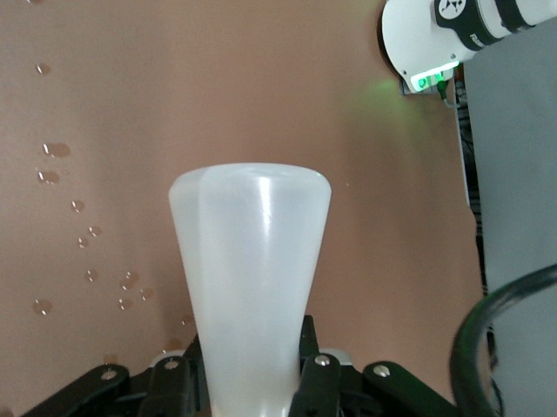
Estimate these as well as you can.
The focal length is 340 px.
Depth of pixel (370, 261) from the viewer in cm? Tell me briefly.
About 53.3 cm.
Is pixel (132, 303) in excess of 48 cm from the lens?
no
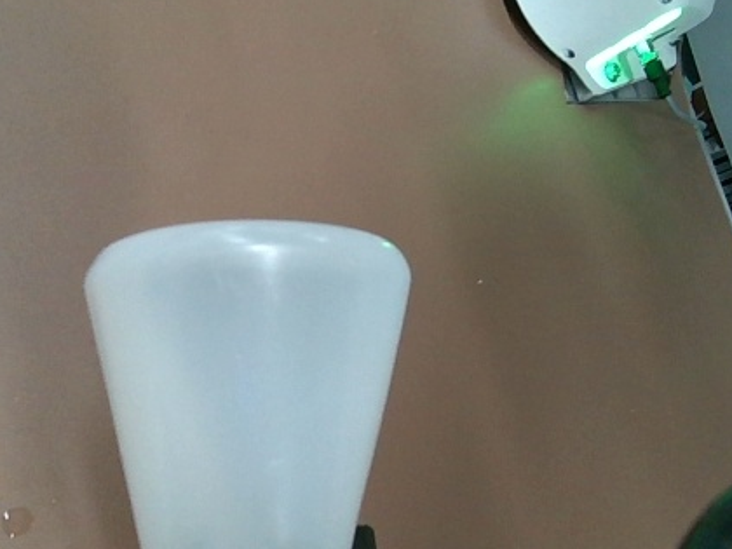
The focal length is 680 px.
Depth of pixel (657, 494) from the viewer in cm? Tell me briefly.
About 51.0 cm.
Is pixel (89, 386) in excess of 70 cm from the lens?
no
